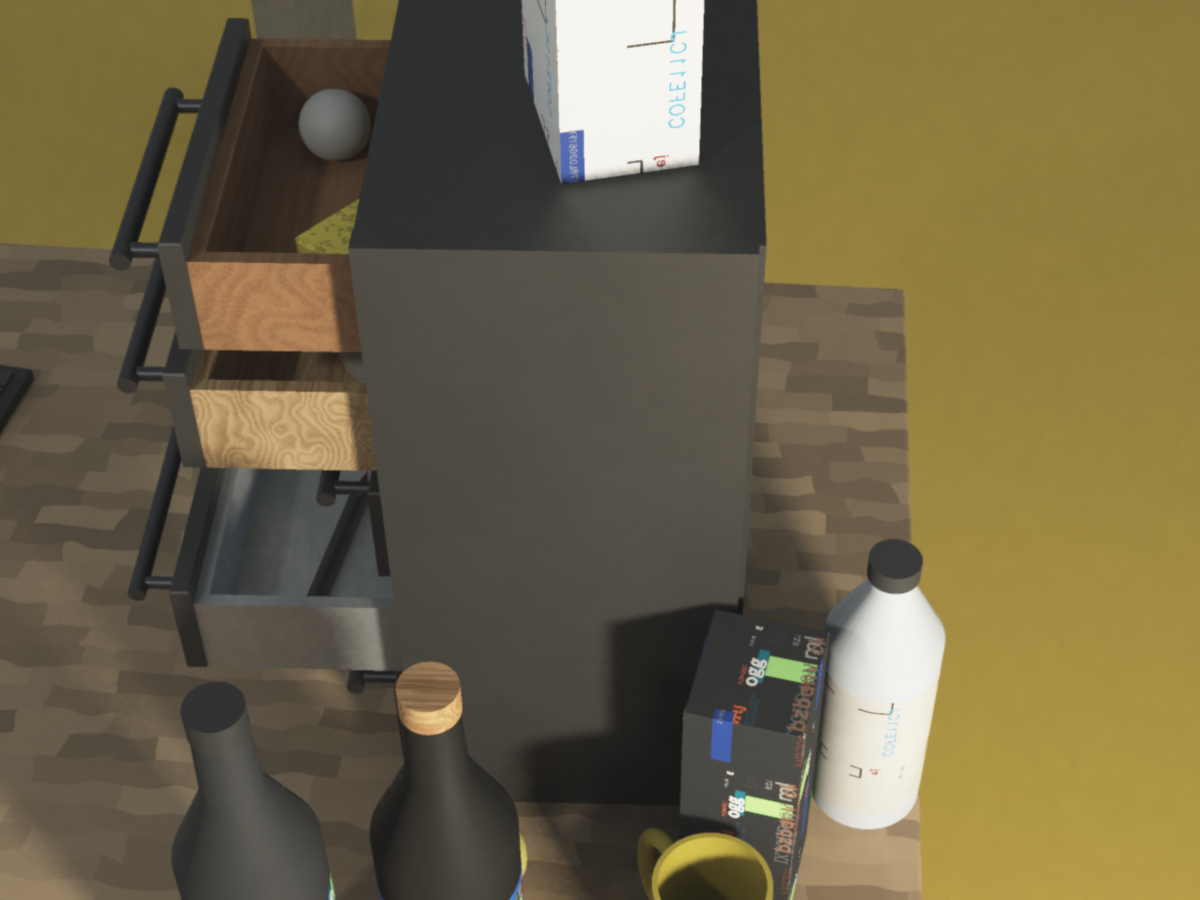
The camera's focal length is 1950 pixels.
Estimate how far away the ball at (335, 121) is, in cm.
107.1
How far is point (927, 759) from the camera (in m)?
2.155
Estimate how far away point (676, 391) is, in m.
0.971
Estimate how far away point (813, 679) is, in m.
1.044
